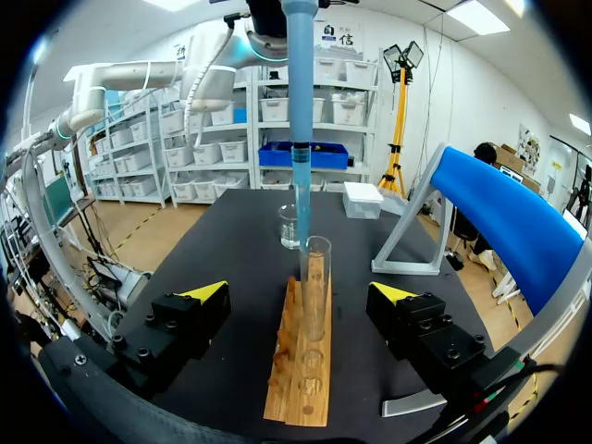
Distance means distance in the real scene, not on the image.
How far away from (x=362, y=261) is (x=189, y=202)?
2.293 metres

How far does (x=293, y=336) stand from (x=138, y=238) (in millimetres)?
2237

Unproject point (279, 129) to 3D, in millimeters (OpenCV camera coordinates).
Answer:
(-243, -1034, 2178)

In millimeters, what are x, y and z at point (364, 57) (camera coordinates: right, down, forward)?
(750, -1833, 1614)

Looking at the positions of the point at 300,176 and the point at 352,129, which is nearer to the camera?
the point at 300,176

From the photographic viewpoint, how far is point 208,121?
173.7 centimetres

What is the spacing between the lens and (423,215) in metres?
2.163

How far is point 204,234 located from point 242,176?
71.10 inches

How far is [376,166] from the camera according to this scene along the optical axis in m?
2.234

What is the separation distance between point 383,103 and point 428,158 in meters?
0.954

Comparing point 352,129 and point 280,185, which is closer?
point 352,129

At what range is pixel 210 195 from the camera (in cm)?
204.8

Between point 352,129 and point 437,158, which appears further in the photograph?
point 352,129

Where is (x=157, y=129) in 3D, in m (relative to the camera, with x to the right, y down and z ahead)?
(-1.892, -1.146, 1.897)

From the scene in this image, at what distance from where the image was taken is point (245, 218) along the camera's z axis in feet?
1.797

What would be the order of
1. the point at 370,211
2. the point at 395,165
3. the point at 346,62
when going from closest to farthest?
the point at 370,211 → the point at 346,62 → the point at 395,165

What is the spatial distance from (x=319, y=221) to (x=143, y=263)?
1.696 metres

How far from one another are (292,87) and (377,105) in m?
1.878

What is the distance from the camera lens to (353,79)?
4.605 feet

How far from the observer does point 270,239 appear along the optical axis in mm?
469

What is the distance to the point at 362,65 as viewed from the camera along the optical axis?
1302 mm

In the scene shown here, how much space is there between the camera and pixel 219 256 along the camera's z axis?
0.404m

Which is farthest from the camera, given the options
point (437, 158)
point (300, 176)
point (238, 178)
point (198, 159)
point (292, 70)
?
point (238, 178)
